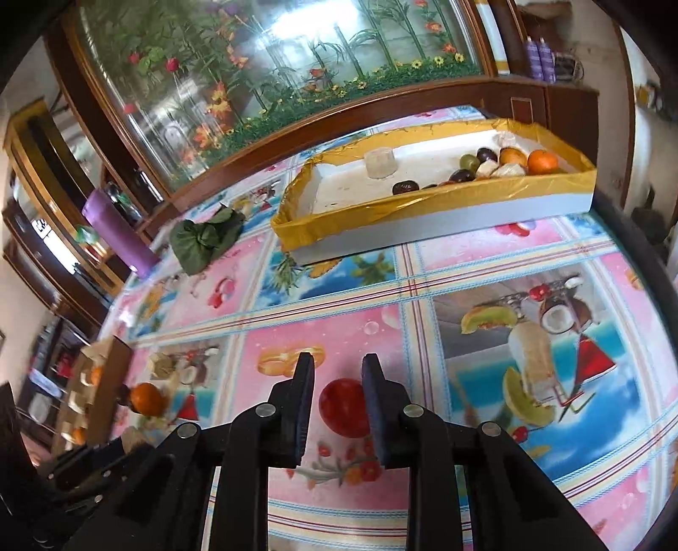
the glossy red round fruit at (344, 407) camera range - 11 centimetres
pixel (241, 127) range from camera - 104 centimetres
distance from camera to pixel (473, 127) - 26 centimetres
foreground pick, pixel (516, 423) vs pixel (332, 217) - pixel (516, 423)
